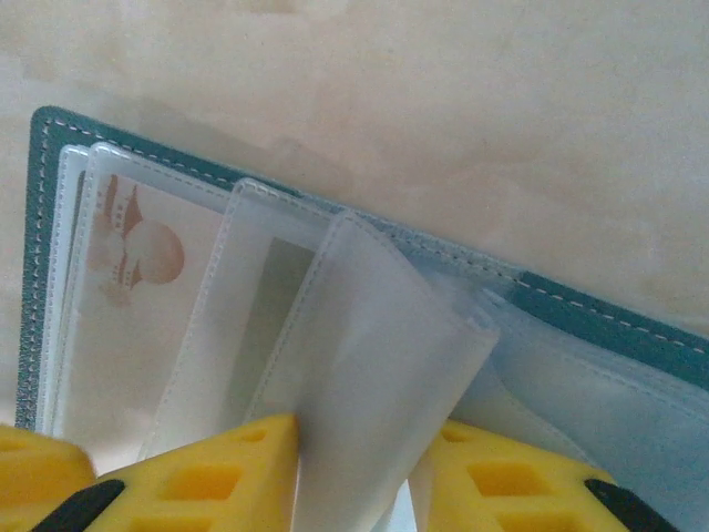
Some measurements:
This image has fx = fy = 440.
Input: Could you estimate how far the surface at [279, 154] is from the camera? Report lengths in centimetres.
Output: It's about 8.6 cm away.
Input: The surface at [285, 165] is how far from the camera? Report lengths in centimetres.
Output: It's about 8.7 cm away.
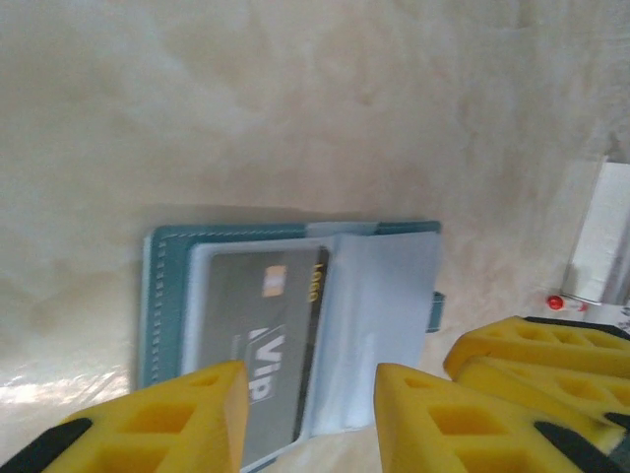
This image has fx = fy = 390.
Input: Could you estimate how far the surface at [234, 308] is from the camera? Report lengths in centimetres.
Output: It's about 12.8 cm away.
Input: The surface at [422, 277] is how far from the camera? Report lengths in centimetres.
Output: It's about 19.8 cm away.
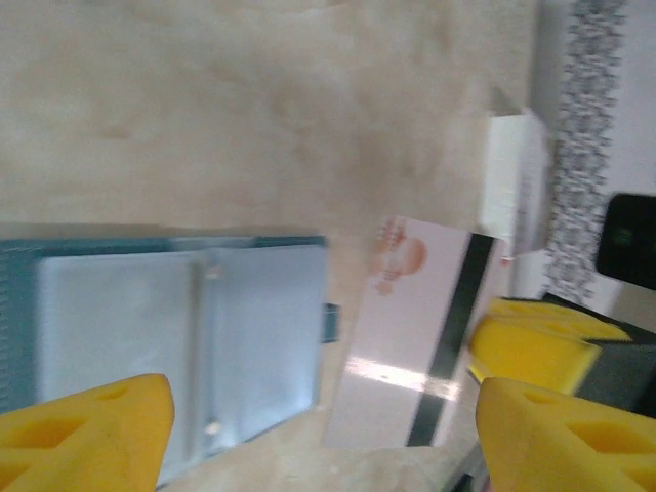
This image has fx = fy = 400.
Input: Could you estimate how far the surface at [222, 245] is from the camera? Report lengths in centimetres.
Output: It's about 17.9 cm away.
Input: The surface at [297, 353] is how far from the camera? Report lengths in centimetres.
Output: It's about 21.4 cm away.
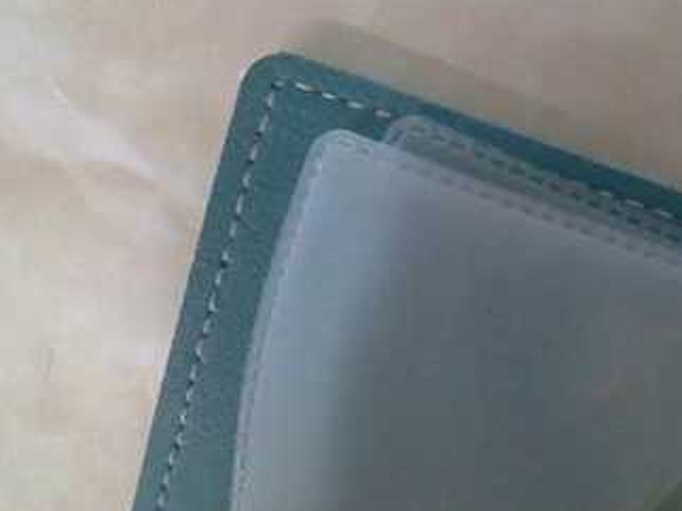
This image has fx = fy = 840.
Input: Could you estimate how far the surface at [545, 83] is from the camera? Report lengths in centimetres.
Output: It's about 8.7 cm away.
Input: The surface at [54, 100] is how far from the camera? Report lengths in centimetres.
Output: It's about 10.7 cm away.
